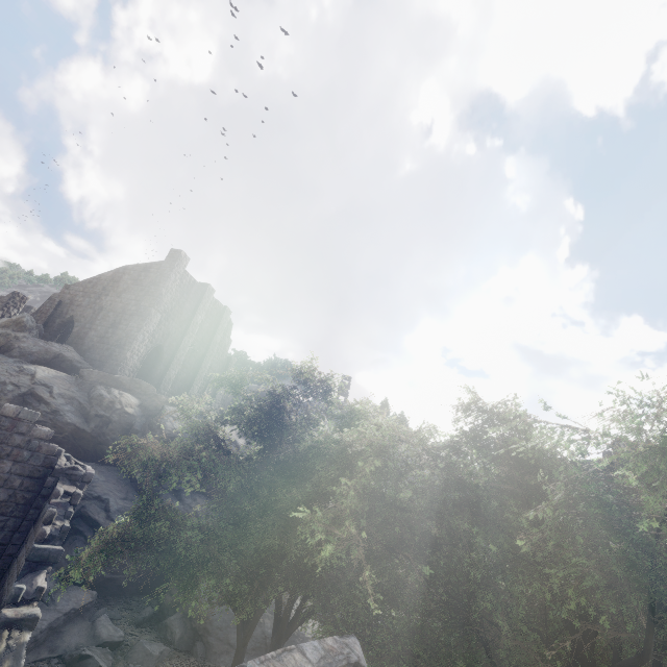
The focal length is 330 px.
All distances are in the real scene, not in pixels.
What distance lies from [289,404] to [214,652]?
478 inches

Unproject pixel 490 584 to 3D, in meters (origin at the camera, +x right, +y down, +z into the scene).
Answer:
(2.17, 3.47, 4.62)

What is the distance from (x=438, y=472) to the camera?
5910 mm

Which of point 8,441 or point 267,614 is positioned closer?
point 8,441

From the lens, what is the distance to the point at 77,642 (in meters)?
12.0

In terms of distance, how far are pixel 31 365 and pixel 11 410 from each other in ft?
35.0

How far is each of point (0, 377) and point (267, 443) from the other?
1773 cm

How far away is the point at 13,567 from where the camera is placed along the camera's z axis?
10.4 m

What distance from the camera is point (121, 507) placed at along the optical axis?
1684 centimetres

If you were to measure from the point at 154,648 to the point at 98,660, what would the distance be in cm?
244

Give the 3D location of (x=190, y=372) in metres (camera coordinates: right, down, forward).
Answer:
(-14.62, 3.99, 34.03)

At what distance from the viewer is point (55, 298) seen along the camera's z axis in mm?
29969

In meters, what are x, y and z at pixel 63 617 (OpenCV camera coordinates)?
(-10.03, 10.53, 12.37)

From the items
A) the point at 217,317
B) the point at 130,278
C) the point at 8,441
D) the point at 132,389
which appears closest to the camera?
the point at 8,441

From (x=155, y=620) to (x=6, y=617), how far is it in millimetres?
9184

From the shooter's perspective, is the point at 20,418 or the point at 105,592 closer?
the point at 20,418

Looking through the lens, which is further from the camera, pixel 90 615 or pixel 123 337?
pixel 123 337

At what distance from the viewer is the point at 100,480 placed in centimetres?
1752

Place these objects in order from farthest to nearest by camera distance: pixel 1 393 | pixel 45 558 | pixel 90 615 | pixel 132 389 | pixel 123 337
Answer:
pixel 123 337, pixel 132 389, pixel 1 393, pixel 90 615, pixel 45 558

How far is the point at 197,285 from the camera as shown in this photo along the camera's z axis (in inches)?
1299

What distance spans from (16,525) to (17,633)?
476 cm

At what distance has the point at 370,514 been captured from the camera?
5820 millimetres

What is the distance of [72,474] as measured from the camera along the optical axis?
12555mm
